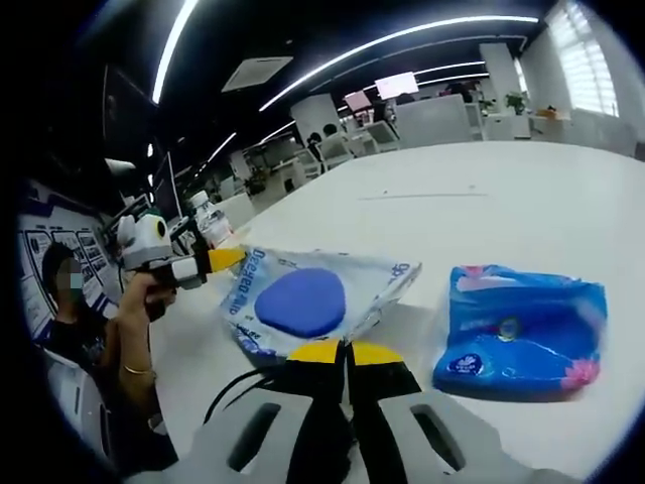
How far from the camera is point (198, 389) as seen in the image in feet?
0.612

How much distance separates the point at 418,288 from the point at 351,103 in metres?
3.670

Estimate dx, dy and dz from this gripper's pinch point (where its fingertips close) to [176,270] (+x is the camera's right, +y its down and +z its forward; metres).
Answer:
(-0.200, -0.027, 0.063)

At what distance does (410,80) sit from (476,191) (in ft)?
10.299

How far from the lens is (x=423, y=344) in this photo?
170 millimetres

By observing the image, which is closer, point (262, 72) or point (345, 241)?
point (345, 241)

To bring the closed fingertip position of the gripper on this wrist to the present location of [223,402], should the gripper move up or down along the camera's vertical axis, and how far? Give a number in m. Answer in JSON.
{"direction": "down", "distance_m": 0.125}

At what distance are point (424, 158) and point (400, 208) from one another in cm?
44.7

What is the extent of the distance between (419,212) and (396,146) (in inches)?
83.31

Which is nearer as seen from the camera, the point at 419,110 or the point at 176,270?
the point at 176,270

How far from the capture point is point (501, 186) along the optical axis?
1.164ft

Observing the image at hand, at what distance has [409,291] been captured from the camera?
0.764 feet

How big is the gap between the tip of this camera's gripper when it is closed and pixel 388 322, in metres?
0.093

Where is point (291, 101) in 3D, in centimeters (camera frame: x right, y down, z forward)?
(-113.8, -333.8, 402.3)

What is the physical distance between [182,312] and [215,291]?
10.9cm

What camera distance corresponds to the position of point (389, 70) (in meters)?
3.308

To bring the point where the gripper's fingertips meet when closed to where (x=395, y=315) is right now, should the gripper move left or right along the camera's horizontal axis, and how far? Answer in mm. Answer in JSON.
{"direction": "right", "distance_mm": 46}

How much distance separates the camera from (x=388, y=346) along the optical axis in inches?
7.20

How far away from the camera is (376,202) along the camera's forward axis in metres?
0.500

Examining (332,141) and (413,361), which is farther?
(332,141)

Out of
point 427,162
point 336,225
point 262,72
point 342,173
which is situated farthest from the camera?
point 262,72

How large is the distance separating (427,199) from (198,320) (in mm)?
532

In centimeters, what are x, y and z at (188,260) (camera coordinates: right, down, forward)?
(-17.5, 1.7, 20.0)

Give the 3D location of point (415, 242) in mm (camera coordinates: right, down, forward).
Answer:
(112, -5, 308)

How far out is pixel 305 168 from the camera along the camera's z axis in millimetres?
3295

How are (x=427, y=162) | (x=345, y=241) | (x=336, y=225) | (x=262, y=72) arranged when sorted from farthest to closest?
(x=262, y=72) > (x=427, y=162) > (x=336, y=225) > (x=345, y=241)

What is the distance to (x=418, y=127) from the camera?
3.466ft
